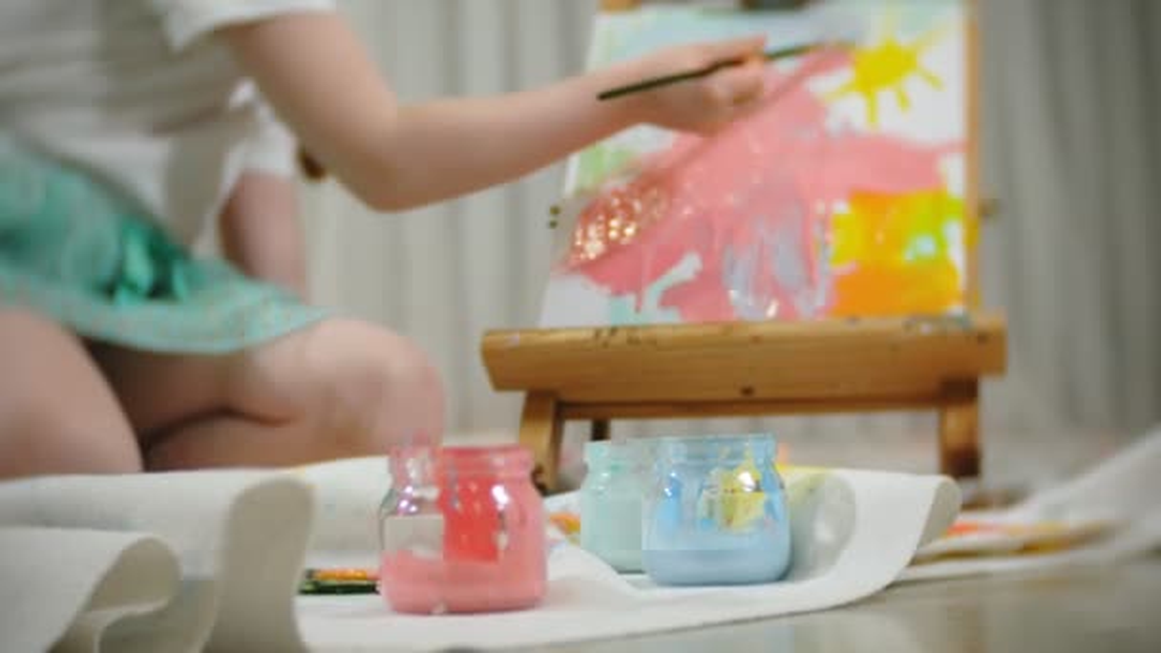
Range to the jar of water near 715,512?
1.161 m

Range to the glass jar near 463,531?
1.089 m

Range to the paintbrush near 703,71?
1.434 m

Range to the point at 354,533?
1.275 m

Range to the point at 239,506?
0.961 m

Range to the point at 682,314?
1.470 m

